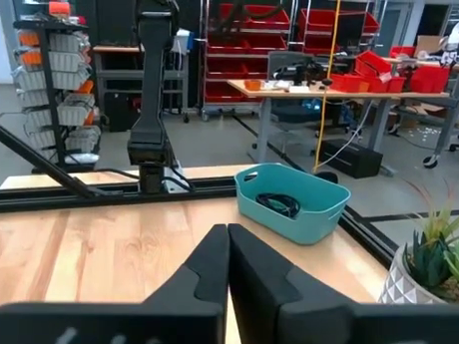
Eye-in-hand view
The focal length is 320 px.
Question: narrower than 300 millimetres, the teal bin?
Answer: yes

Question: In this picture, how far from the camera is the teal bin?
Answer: 637 millimetres

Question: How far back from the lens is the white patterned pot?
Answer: 323 millimetres

